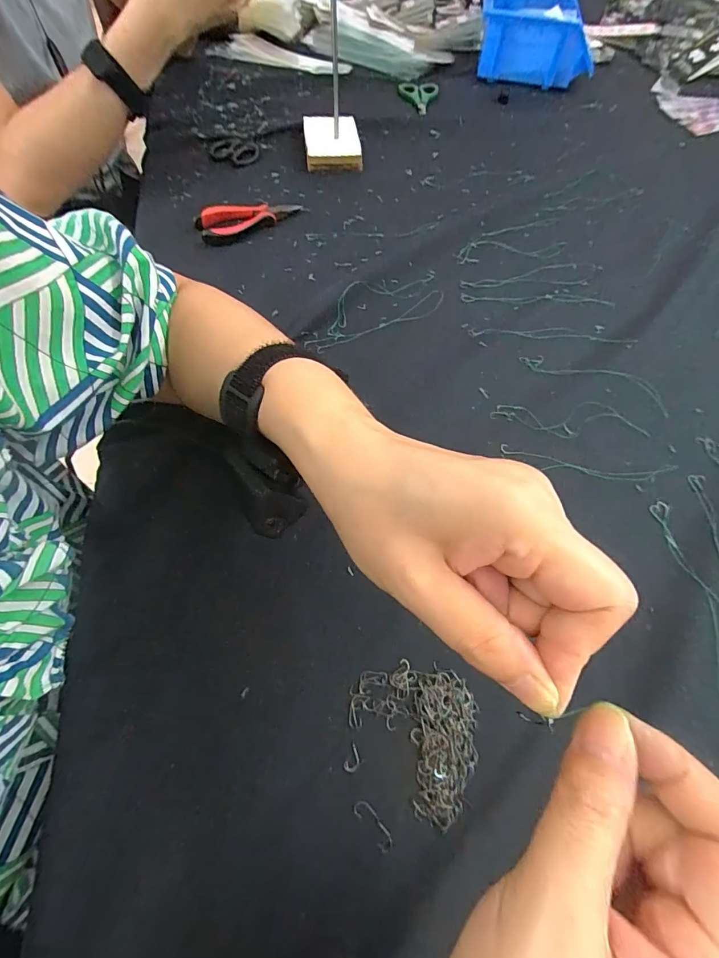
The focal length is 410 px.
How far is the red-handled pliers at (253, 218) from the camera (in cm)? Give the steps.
Edge pixels: (199, 213), (302, 211)
Actual size parallel to the image plane ~ 11.4 cm
Size in pixels = sqrt((302 - 199)**2 + (213 - 211)**2) = 103 px
Distance = focal length * actual size / size in pixels = 410 * 11.4 / 103 = 45.4 cm
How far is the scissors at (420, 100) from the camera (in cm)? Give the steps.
Edge pixels: (397, 91), (439, 91)
Actual size parallel to the image plane ~ 6.3 cm
Size in pixels = 439 - 397 = 42 px
Distance = focal length * actual size / size in pixels = 410 * 6.3 / 42 = 61.5 cm
